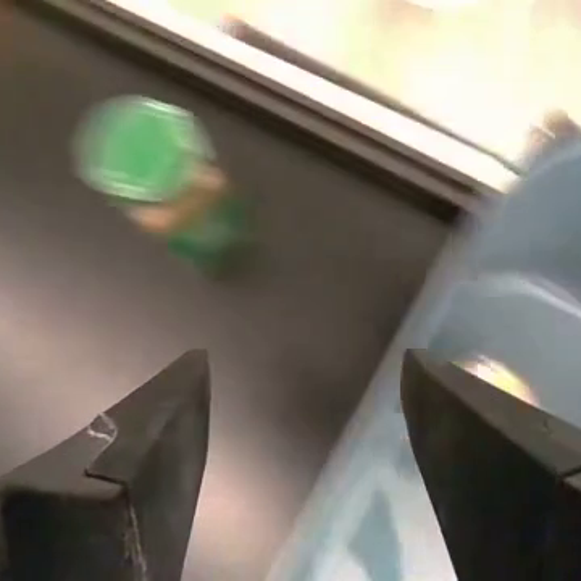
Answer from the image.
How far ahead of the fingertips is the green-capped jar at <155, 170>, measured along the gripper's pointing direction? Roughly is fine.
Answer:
13 cm.
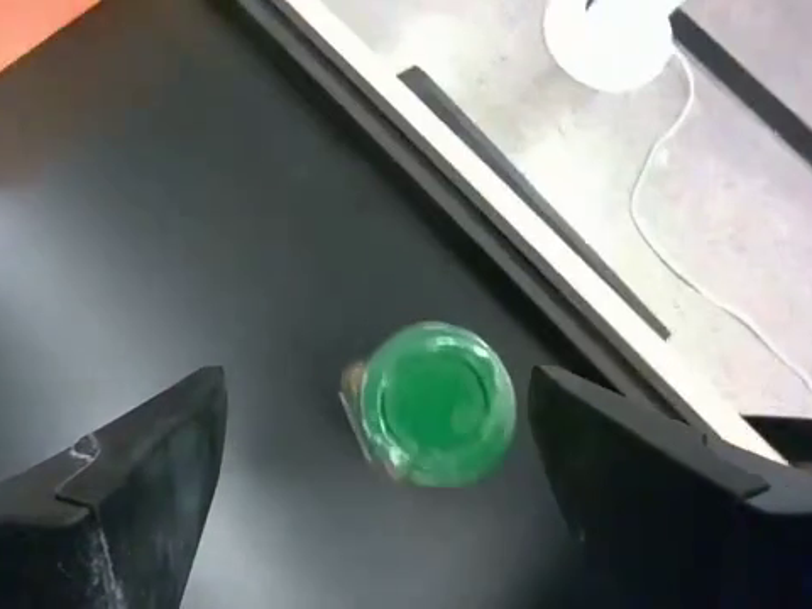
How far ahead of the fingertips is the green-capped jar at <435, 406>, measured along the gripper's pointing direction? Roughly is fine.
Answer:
4 cm.
